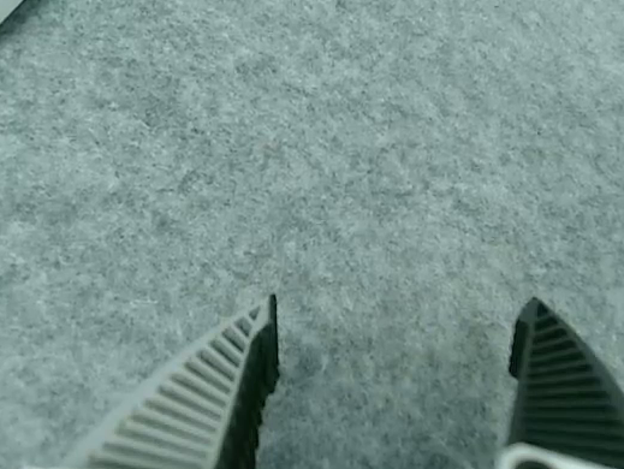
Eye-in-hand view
### Checking: how far is the spot at pixel 279,3 from my camera right now?
Roughly 0.224 m from the viewpoint.

### What's the distance to the spot at pixel 471,55 from the camera position?
I'd say 0.248 m.

### Is the spot at pixel 116,425 at a shallower depth than the spot at pixel 551,71?
Yes

### What's the distance from my viewpoint to the spot at pixel 326,308?
About 0.180 m.

### What's the z-distance of the spot at pixel 546,278 from the camera?
That's 0.212 m.

### Depth to the spot at pixel 520,202, please.
Maybe 0.223 m.

### How far does the spot at pixel 116,425 sit from the spot at pixel 551,71?
The distance is about 0.254 m.

